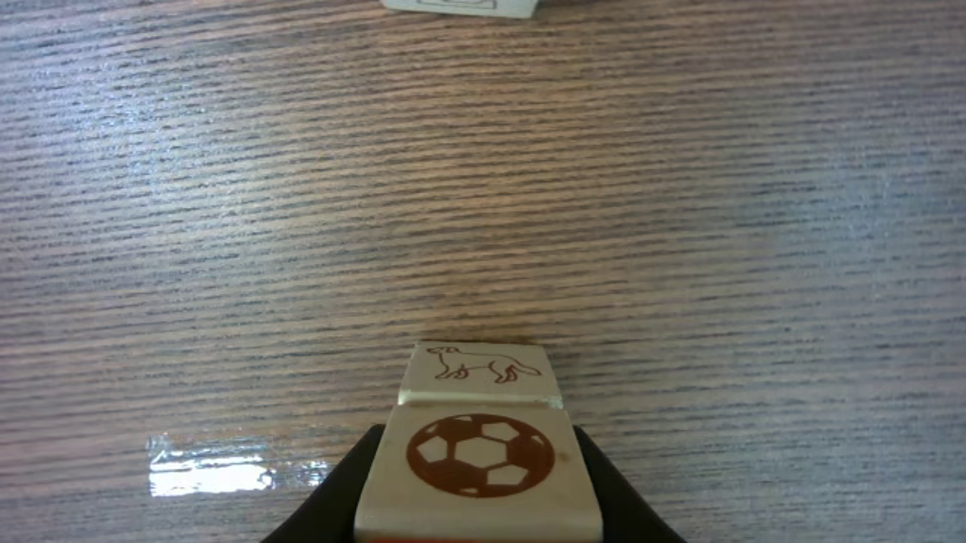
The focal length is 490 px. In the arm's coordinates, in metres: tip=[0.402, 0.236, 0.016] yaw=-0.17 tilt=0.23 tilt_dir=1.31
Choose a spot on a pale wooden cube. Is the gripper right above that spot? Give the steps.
Pale wooden cube: pixel (477, 474)
Spot straight below the gripper: (475, 389)
Error right in the picture ≈ -0.001 m
Error up in the picture ≈ 0.009 m (measured parallel to the ground, though from here the point appears below the landing spot)
Picture right, in the arm's axes = (cos(yaw), sin(yaw)) = (cos(-0.17), sin(-0.17)) = (0.986, -0.169)
Picture up, in the arm's axes = (-sin(yaw), cos(yaw)) = (0.169, 0.986)
Move = error right * picture right + error up * picture up = -0.001 * (0.986, -0.169) + 0.009 * (0.169, 0.986) = (0.001, 0.009) m
New position = tip + move = (0.402, 0.236) + (0.001, 0.009) = (0.403, 0.245) m
Length of the move = sqrt(0.001^2 + 0.009^2) = 0.009 m
Lined up (within 0.02 m)? 0.009 < 0.02, so yes
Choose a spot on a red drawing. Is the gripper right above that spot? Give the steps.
Red drawing: pixel (461, 362)
Spot straight below the gripper: (475, 389)
Error right in the picture ≈ -0.004 m
Error up in the picture ≈ 0.011 m
Picture right, in the arm's axes = (cos(yaw), sin(yaw)) = (cos(-0.17), sin(-0.17)) = (0.986, -0.169)
Picture up, in the arm's axes = (-sin(yaw), cos(yaw)) = (0.169, 0.986)
Move = error right * picture right + error up * picture up = -0.004 * (0.986, -0.169) + 0.011 * (0.169, 0.986) = (-0.002, 0.012) m
New position = tip + move = (0.402, 0.236) + (-0.002, 0.012) = (0.400, 0.248) m
Length of the move = sqrt((-0.002)^2 + 0.012^2) = 0.012 m
Lined up (within 0.02 m)? 0.012 < 0.02, so yes
